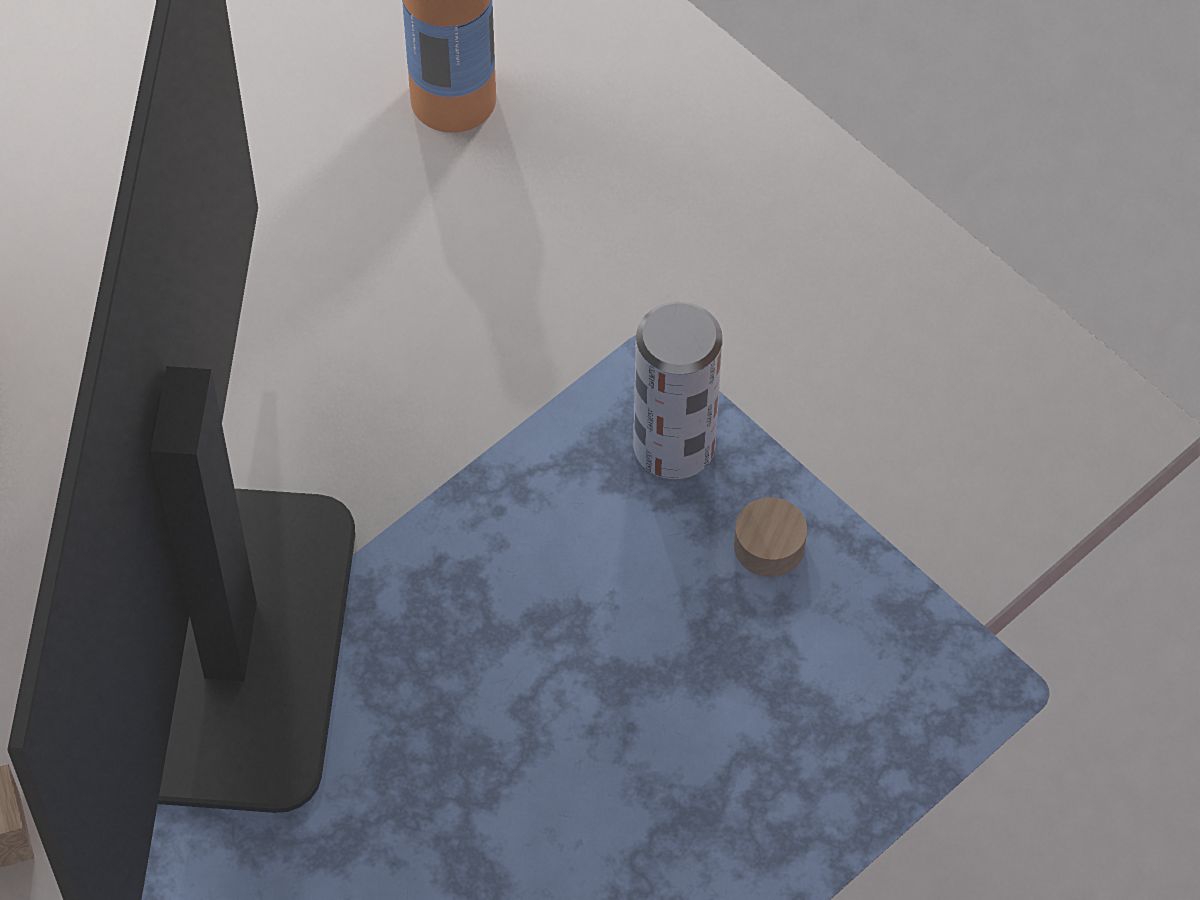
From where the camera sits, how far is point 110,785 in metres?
1.612

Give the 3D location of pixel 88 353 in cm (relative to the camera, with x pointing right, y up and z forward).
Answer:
(-25.3, 4.8, 151.1)

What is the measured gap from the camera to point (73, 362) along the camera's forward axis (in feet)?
6.612

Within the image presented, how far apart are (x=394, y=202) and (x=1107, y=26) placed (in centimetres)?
128.6

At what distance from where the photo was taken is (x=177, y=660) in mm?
1791

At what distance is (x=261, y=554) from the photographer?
1.928 metres

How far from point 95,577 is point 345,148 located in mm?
639

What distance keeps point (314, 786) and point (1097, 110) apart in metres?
1.523

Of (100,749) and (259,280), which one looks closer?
(100,749)

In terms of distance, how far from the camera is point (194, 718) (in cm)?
186.8

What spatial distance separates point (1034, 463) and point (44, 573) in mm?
762

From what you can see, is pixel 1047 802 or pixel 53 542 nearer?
pixel 53 542

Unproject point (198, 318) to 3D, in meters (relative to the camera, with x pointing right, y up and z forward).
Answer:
(-0.234, 0.077, 1.781)

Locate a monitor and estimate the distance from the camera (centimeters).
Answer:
(172, 518), 171.3 centimeters

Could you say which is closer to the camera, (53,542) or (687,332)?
(53,542)

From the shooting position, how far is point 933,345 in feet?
6.642

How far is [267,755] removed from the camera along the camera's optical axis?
1.856 meters

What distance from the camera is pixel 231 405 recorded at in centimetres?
199.8
